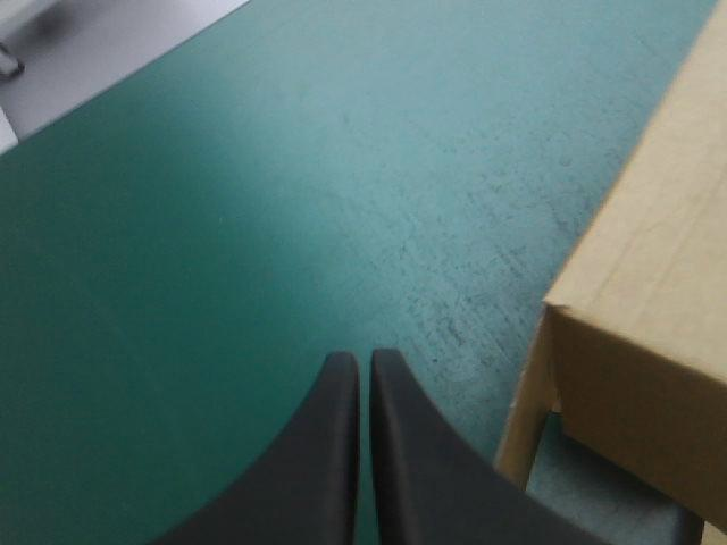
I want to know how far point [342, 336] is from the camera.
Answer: 41.9 centimeters.
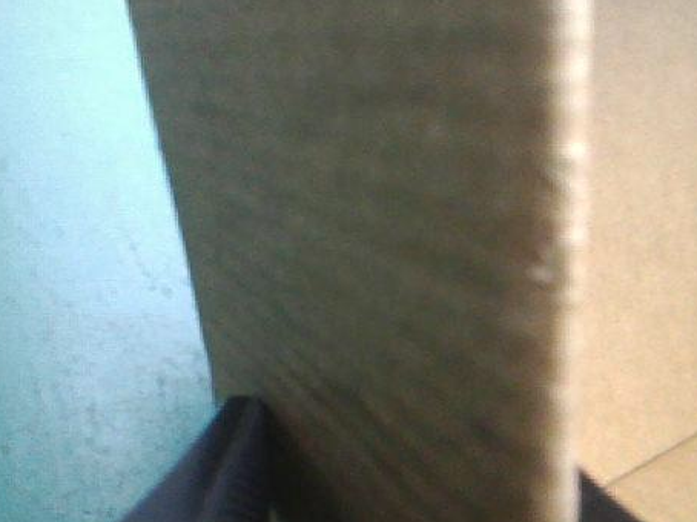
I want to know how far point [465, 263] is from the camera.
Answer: 6.0 centimeters.
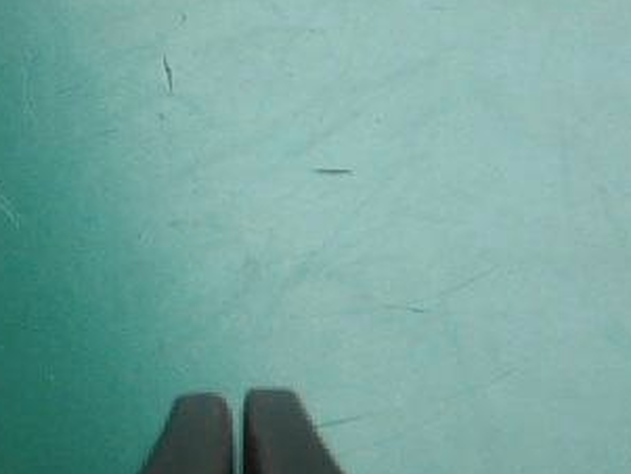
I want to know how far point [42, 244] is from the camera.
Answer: 25.2 centimeters.
